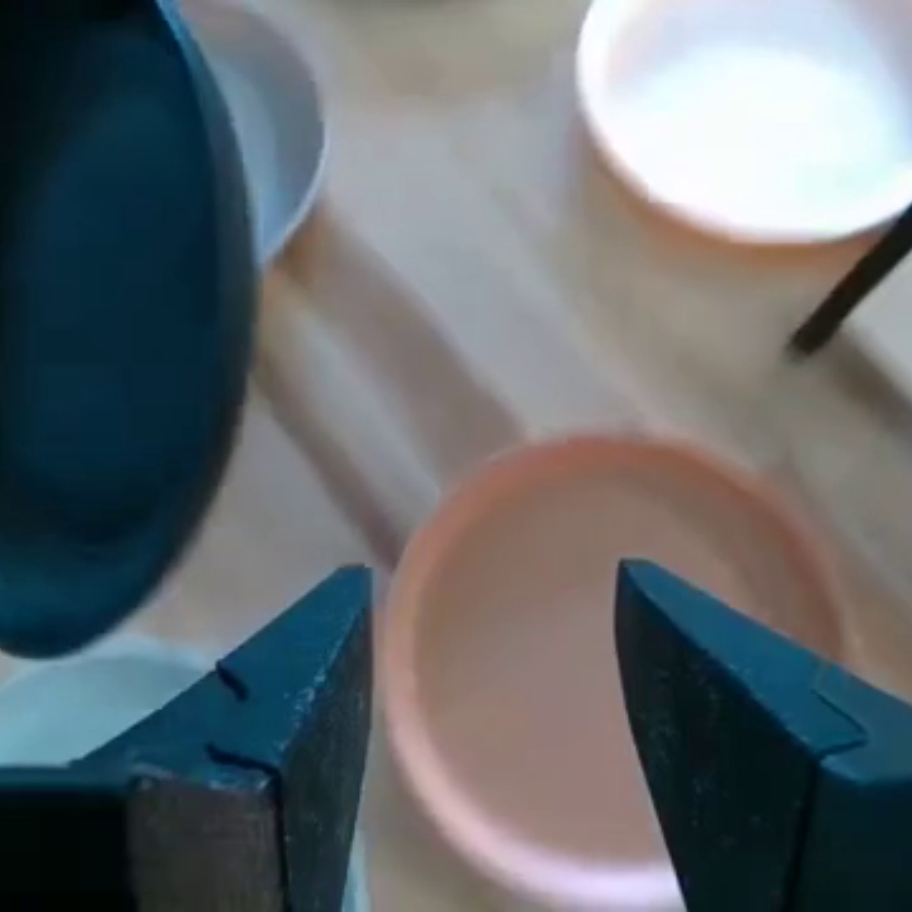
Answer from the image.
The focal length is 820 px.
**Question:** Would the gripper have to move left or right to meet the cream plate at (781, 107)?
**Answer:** The cream plate at (781, 107)? right.

